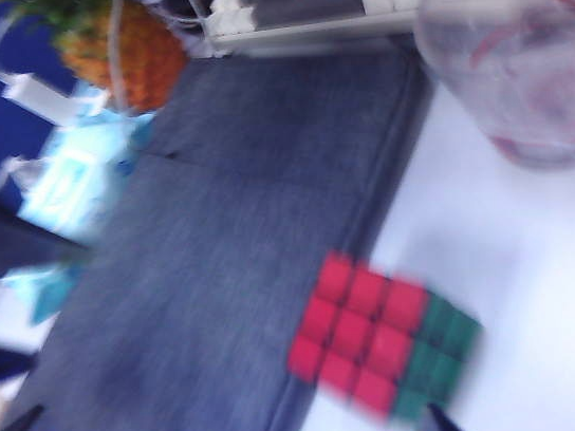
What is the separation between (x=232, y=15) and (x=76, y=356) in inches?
12.47

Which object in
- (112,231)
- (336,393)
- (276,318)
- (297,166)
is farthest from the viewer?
(112,231)

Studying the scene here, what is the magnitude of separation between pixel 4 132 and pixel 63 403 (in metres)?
0.38

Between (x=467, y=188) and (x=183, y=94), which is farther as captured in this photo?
(x=183, y=94)

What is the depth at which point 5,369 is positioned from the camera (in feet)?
0.60

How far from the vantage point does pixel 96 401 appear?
1.151 ft

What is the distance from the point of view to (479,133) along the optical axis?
0.27 metres

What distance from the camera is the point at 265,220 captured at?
0.32 m

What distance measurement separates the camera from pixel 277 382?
26.3 centimetres

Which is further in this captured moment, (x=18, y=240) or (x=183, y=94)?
(x=183, y=94)

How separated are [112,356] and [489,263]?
27.6cm

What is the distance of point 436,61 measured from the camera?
7.72 inches

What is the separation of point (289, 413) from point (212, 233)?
0.14 metres

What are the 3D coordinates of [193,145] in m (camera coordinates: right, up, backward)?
(-0.080, 0.060, -0.409)

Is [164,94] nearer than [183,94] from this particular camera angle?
No

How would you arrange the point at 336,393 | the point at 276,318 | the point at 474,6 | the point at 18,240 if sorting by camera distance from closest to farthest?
the point at 336,393
the point at 474,6
the point at 18,240
the point at 276,318

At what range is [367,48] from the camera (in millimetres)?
320

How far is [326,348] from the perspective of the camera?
210 millimetres

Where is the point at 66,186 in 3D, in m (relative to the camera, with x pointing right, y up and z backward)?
(-0.218, 0.029, -0.473)

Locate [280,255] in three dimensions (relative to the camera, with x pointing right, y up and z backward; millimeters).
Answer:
(-4, -25, -298)

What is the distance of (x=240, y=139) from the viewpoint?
370mm

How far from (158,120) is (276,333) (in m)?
0.27

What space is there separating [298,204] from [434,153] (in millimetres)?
87
